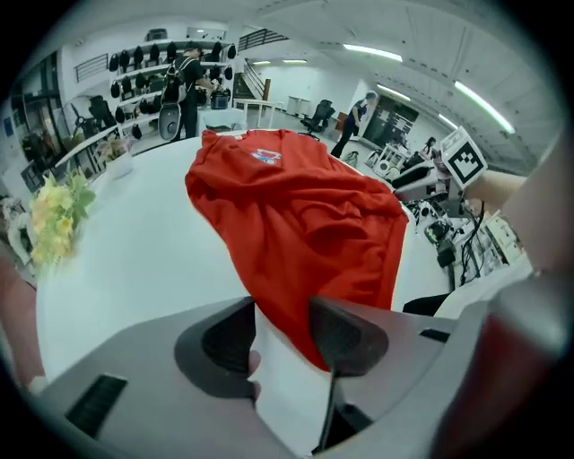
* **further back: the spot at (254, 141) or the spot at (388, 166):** The spot at (388, 166)
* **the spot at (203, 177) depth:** 0.5 ft
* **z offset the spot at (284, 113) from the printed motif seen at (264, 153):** 14.6 ft
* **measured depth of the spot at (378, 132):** 14.7 ft
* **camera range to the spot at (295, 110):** 14.2 ft
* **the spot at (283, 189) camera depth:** 0.6 ft
